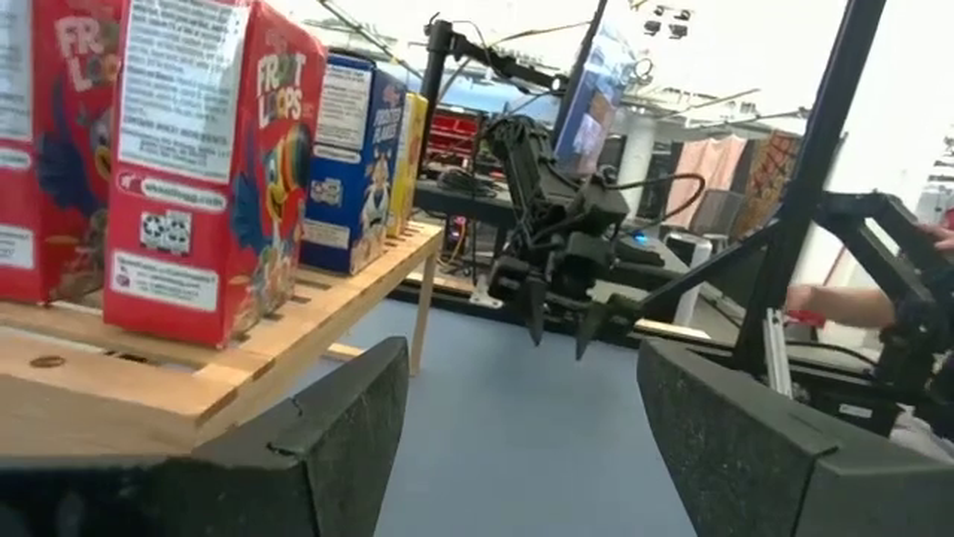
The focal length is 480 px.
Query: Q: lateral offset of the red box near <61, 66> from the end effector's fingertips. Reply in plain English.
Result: Measured left/right from the fingertips, the red box near <61, 66> sits 15.6 cm to the left.
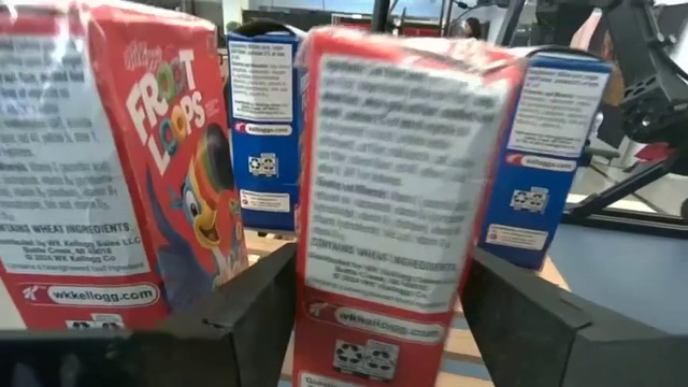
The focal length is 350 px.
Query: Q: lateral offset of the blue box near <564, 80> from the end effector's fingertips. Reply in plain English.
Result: Measured left/right from the fingertips, the blue box near <564, 80> sits 9.1 cm to the right.
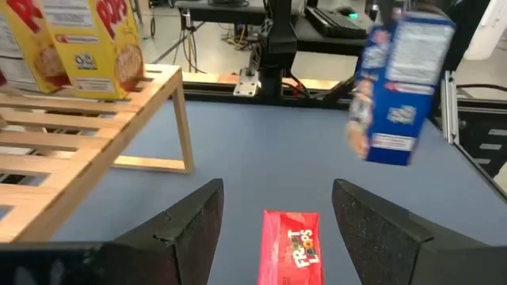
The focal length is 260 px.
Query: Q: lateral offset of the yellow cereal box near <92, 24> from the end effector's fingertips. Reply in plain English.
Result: Measured left/right from the fingertips, the yellow cereal box near <92, 24> sits 14.0 cm to the left.
